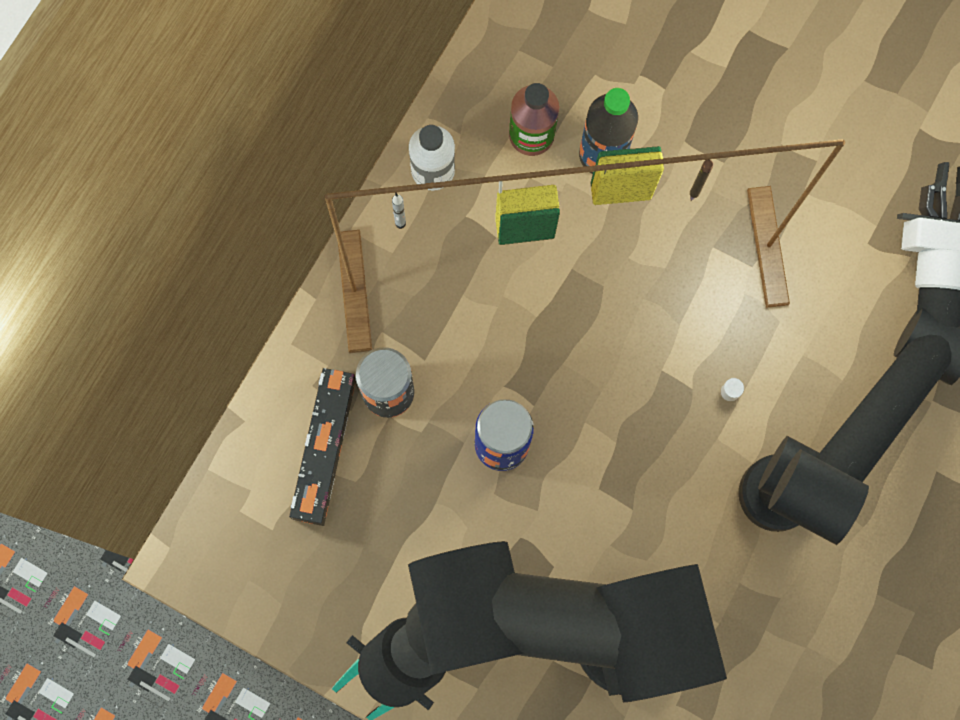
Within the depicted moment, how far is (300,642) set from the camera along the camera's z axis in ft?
5.95

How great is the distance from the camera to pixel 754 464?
183.3 centimetres

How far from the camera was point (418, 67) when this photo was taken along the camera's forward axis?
281.9 cm

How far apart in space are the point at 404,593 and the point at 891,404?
2.055ft

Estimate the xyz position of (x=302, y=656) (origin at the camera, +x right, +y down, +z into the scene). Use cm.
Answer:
(-21.7, 36.3, 180.9)

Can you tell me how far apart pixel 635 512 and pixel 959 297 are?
1.573ft

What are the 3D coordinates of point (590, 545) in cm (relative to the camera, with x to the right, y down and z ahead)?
(13.8, 23.1, 184.2)

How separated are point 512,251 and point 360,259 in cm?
19.7

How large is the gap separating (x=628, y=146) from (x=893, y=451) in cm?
51.1

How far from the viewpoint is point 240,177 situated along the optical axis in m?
2.15

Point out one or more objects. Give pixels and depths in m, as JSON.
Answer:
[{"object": "marker", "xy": [701, 179], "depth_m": 1.581}, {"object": "sponge", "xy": [527, 214], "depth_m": 1.569}]

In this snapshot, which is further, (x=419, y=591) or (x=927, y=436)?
(x=927, y=436)

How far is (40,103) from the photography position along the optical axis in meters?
1.45

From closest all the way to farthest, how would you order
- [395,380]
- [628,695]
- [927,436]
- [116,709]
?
[628,695] → [395,380] → [927,436] → [116,709]

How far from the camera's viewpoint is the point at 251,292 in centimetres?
253.3

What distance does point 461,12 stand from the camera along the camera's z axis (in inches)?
114.83

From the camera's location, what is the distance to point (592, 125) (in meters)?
1.81

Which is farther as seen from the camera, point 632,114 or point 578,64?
point 578,64
